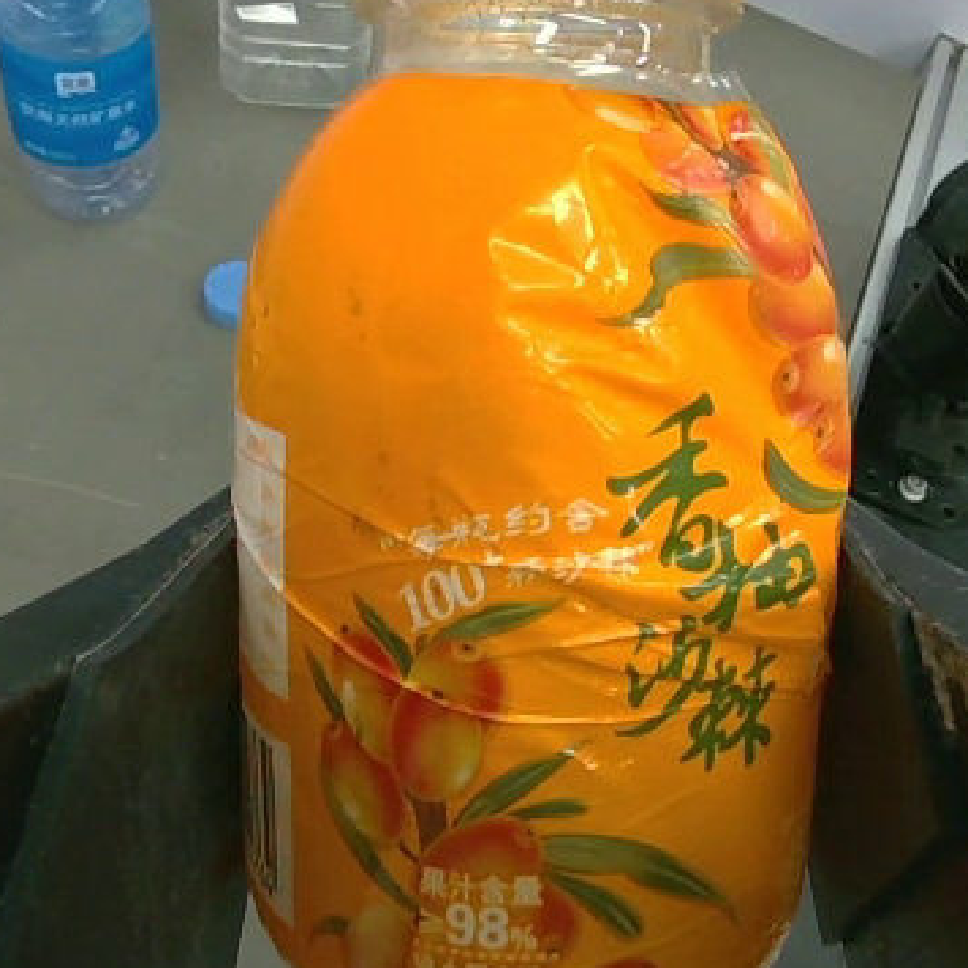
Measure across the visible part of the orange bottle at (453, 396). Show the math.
Real size ~ 5.9 cm
Edges: (237, 396), (847, 396)
Size in pixels = 847 - 237 = 610 px
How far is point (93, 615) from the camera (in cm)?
9.2
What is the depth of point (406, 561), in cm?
8.9
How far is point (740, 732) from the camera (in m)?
0.10
